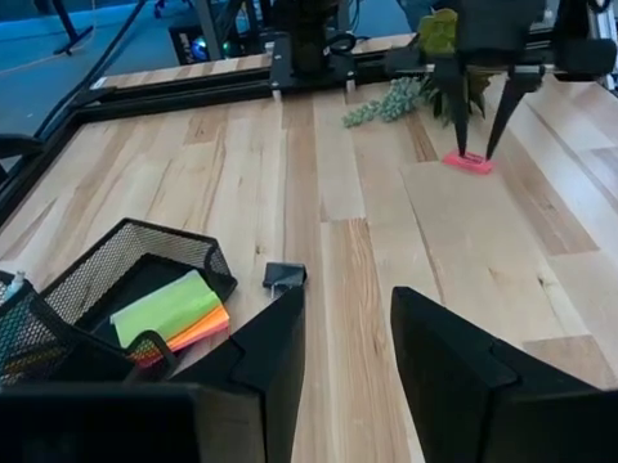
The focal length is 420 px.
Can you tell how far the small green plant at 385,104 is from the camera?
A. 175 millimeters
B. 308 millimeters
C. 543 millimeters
C. 543 millimeters
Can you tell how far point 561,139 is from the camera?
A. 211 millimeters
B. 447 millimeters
B. 447 millimeters
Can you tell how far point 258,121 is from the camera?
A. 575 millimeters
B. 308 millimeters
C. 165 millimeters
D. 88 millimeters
A. 575 millimeters
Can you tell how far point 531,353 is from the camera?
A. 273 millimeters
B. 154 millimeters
A. 273 millimeters
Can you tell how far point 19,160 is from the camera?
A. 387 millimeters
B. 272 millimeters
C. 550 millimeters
C. 550 millimeters
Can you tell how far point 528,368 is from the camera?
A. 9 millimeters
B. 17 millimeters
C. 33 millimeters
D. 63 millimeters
D. 63 millimeters
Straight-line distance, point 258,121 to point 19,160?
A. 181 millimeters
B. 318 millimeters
B. 318 millimeters
